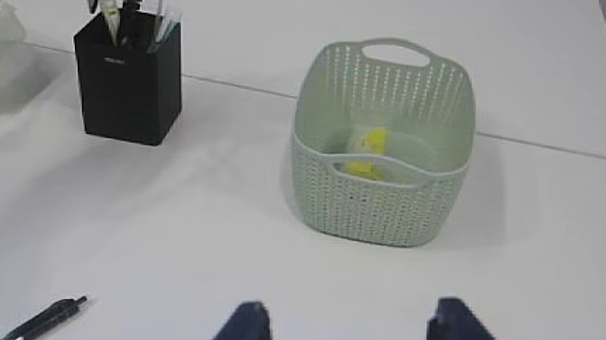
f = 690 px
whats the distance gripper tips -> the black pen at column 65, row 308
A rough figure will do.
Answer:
43 cm
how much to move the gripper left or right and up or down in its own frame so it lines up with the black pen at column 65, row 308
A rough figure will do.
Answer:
left by 19 cm and down by 22 cm
